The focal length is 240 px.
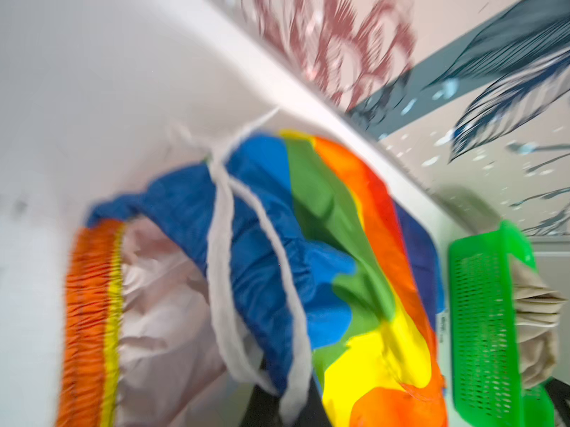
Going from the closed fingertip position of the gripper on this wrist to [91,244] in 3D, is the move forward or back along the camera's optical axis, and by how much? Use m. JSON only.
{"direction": "forward", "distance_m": 0.057}

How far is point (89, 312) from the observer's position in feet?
0.484

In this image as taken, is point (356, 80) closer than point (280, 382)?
No

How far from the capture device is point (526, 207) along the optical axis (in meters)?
0.541

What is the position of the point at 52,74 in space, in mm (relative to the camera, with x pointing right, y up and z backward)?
(-150, 83, -151)

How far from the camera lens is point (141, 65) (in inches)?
7.24

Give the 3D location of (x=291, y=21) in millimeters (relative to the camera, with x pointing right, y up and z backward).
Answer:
(8, 206, -271)

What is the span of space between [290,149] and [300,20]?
0.168 meters

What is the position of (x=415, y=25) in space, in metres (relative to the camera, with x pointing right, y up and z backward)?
(0.141, 0.191, -0.259)

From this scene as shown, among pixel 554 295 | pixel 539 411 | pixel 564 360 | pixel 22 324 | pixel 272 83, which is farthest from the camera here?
pixel 564 360

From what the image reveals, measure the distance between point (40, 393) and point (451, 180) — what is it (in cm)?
62.5

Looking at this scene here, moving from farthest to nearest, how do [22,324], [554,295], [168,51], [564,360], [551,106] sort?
1. [564,360]
2. [554,295]
3. [551,106]
4. [168,51]
5. [22,324]

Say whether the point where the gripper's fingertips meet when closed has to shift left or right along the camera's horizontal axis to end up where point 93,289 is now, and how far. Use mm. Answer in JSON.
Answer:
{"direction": "left", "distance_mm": 118}

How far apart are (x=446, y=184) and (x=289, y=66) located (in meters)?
0.412

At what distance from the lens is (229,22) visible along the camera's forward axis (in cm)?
24.0

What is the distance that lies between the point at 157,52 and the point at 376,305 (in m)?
0.259

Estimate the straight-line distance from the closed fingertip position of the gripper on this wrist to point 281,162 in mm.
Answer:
130

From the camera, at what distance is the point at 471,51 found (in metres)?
0.274

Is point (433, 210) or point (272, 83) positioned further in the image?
point (433, 210)

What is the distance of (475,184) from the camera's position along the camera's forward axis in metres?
0.502

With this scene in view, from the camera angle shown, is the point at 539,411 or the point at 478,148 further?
the point at 539,411

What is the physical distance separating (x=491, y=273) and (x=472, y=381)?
0.176m

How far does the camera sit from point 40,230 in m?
0.141

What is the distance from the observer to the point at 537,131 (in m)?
0.359

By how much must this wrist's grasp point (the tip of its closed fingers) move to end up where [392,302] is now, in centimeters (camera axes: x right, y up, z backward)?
(8.8, -1.8, -10.0)

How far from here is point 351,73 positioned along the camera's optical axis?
0.319m

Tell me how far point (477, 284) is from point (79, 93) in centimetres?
59.9
